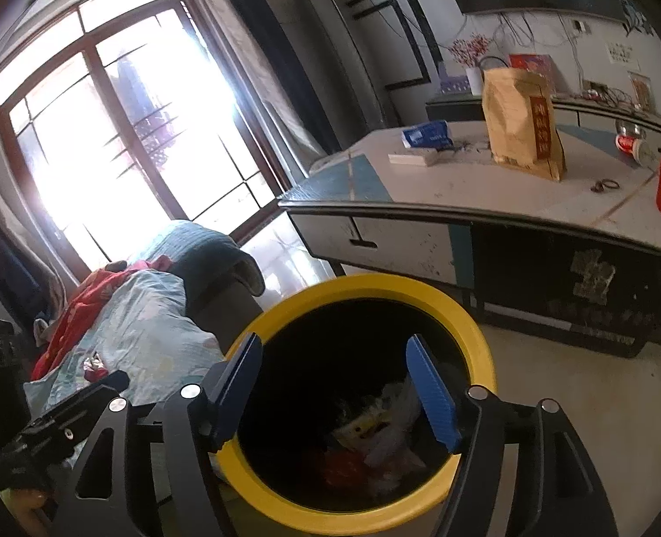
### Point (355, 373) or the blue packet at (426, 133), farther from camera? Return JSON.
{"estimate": "blue packet at (426, 133)"}

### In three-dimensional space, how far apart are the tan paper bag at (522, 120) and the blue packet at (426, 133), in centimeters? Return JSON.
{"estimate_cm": 39.3}

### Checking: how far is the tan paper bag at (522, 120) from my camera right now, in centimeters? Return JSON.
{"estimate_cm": 39.1}

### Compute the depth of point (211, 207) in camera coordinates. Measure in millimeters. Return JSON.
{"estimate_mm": 1844}

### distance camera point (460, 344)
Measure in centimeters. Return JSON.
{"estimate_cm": 21.8}

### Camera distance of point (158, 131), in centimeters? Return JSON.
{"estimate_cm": 140.4}

